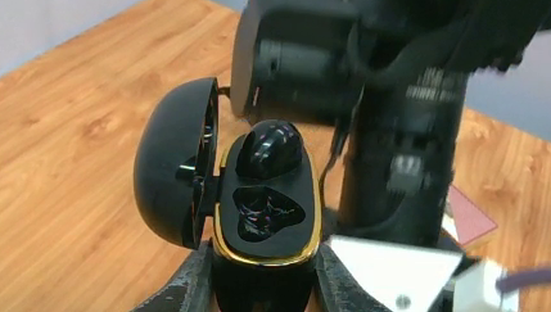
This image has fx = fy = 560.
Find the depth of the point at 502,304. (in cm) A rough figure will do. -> It's 19 centimeters away.
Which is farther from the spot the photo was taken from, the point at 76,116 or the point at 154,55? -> The point at 154,55 lies farther out.
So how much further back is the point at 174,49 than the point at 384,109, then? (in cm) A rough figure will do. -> 52 centimeters more distance.
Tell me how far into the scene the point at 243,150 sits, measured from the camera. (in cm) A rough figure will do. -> Estimated at 12 centimeters.
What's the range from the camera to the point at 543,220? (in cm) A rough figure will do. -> The depth is 65 centimeters.
